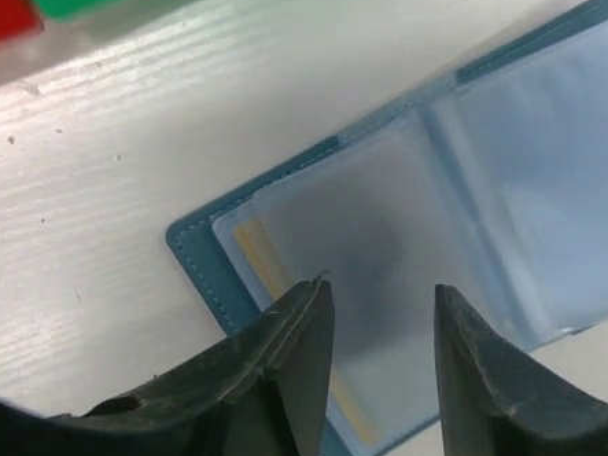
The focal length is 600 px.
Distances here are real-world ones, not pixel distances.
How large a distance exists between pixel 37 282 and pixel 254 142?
7.0 cm

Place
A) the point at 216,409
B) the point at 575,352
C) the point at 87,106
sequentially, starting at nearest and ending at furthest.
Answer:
the point at 216,409 < the point at 87,106 < the point at 575,352

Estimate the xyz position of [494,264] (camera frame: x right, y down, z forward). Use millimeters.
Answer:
(64, 12, 191)

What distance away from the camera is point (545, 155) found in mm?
180

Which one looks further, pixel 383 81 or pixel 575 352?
pixel 575 352

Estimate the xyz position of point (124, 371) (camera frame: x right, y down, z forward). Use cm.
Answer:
(-5.1, 4.2, 18.4)

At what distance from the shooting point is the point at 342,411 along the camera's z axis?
7.60 inches

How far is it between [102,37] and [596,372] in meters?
0.202

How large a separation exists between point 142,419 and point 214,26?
0.126 metres

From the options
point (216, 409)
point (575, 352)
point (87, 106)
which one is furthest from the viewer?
point (575, 352)

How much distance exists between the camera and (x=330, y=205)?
0.600 ft

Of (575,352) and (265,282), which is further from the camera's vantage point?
(575,352)

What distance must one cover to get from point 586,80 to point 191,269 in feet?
0.433

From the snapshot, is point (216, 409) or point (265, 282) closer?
point (216, 409)

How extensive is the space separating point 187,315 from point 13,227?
0.051m

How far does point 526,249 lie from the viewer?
0.188 meters

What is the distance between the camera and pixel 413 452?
0.681 feet

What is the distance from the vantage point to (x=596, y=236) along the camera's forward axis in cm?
18.6

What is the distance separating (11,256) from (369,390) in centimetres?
11.1

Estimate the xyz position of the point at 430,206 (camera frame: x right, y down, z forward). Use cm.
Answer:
(4.1, -0.7, 18.8)

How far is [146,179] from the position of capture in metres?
0.174

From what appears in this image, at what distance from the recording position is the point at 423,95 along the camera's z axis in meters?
0.182

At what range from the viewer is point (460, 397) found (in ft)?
0.317
